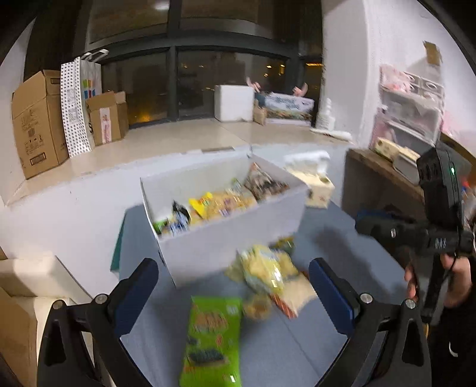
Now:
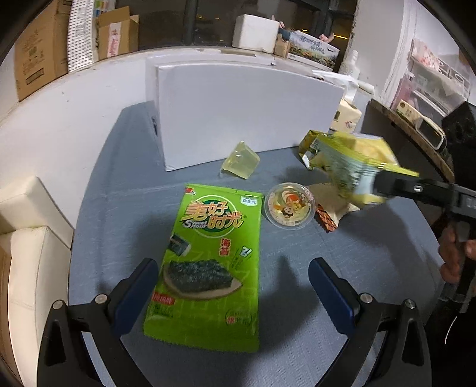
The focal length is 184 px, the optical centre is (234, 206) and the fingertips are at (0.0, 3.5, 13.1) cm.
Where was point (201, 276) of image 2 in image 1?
[208, 357]
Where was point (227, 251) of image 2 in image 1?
[221, 342]
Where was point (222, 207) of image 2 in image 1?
[216, 316]
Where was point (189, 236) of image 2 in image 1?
[198, 336]
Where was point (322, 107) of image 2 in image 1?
[288, 213]
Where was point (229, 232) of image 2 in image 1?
[221, 331]
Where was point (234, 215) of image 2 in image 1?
[223, 320]
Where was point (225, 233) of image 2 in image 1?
[219, 332]
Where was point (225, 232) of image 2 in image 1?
[219, 332]
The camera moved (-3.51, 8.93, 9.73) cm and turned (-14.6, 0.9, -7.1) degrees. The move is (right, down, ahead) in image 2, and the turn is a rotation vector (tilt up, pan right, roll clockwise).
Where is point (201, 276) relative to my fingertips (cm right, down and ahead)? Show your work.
In image 1: (208, 357)
Lens distortion: too large to triangulate
Depth by eye ≈ 11.9 cm
Right of the camera ≈ -2.3 cm
Down from the camera ≈ 4.9 cm
From the fingertips = (right, down, depth) - fingertips = (-2.3, 4.9, 11.9) - (0.0, 3.5, 13.1) = (-2.3, 1.4, -1.2) cm
Between the fingers? maybe
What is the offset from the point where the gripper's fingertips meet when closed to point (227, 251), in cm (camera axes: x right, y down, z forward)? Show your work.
In image 1: (221, 342)
Lens distortion: too large to triangulate
Depth by eye ≈ 13.5 cm
Right of the camera = (x - centre x) * depth / focal length = (227 - 234) * 13.5 / 184 = -0.5 cm
Down from the camera = (y - centre y) * depth / focal length = (251 - 206) * 13.5 / 184 = 3.3 cm
From the fingertips = (right, down, depth) - fingertips = (-0.5, 3.3, 13.5) - (0.0, 3.5, 13.1) = (-0.5, -0.2, 0.4) cm
Between the fingers? yes
